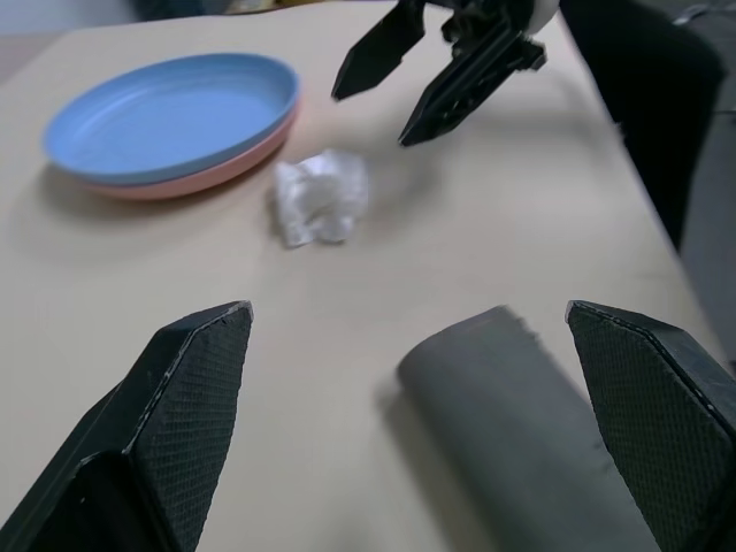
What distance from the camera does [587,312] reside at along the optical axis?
0.306 feet

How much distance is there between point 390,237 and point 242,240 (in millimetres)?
92

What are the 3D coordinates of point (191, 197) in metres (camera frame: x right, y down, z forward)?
(-0.123, -0.057, 0.317)

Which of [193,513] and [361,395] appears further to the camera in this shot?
[361,395]

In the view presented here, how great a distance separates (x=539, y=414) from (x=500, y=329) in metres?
0.039

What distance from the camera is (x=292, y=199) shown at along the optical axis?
0.273m

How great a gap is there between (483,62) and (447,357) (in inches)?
5.89

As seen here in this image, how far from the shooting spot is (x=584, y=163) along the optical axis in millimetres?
297

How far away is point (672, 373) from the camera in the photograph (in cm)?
6.6

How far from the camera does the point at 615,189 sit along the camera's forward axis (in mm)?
278

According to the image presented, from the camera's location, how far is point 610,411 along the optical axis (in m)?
0.085

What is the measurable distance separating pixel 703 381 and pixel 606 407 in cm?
2.5

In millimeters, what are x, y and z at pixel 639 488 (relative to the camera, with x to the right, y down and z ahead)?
(46, 35, 76)

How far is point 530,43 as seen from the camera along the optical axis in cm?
23.2

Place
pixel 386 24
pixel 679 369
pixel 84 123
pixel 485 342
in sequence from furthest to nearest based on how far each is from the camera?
pixel 84 123 → pixel 386 24 → pixel 485 342 → pixel 679 369

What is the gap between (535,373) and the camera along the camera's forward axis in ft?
0.575

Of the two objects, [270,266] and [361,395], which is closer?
[361,395]

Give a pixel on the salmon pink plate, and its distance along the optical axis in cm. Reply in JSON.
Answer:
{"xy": [184, 182], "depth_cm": 30.2}
